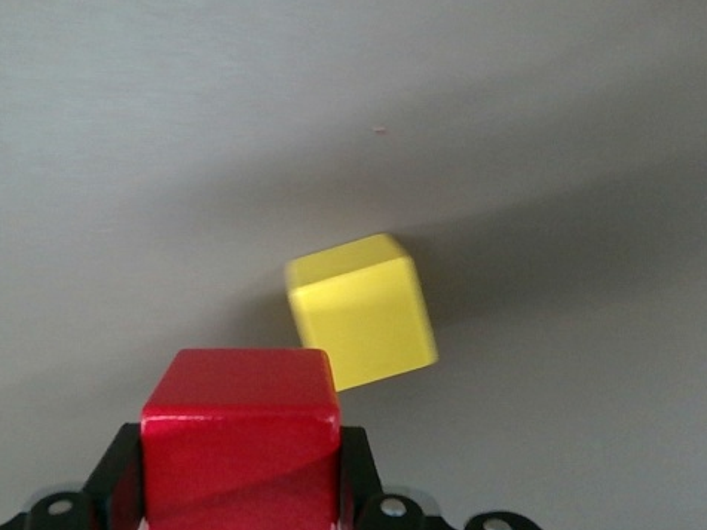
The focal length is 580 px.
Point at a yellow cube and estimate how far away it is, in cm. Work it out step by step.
Pixel: (361, 311)
Endpoints: (341, 246), (379, 378)
Size in pixels = √((379 - 341)² + (378 - 246)²) = 137 px
True size ≈ 6.4 cm
Distance from the camera = focal length · true size / size in pixels = 580 · 6.4 / 137 = 27.1 cm
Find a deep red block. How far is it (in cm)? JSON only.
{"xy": [242, 449], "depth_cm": 14.6}
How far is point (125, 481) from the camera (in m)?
0.13
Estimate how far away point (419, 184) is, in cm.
28.0
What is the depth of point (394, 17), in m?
0.26
